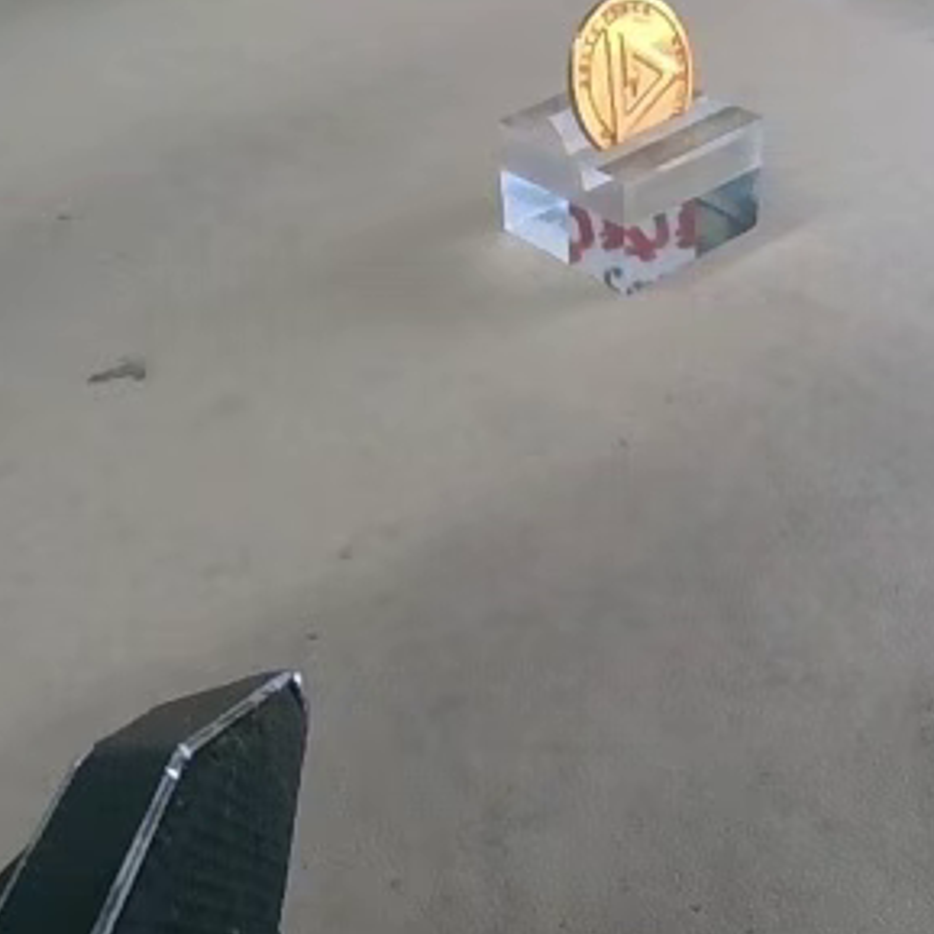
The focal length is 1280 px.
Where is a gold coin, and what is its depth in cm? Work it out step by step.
Location: (635, 69)
Edges: (599, 6), (654, 123)
Size in pixels = √((654 − 599)² + (123 − 6)²) = 129 px
Physical size ≈ 2.0 cm
Distance = focal length × physical size / size in pixels = 1280 × 2.0 / 129 = 19.8 cm
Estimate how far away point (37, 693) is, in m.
0.146
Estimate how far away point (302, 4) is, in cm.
29.4
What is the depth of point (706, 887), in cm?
12.4
